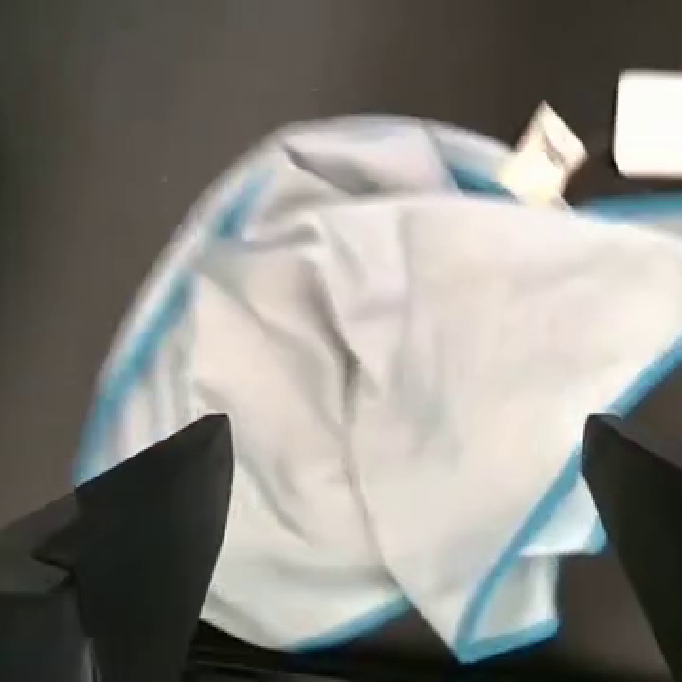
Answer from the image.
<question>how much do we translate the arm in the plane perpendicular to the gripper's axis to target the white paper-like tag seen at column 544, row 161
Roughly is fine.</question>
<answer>right: 64 mm, up: 42 mm</answer>
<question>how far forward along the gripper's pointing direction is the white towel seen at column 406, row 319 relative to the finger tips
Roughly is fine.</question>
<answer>approximately 108 mm</answer>
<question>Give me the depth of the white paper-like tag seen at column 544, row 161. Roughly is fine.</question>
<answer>approximately 240 mm</answer>
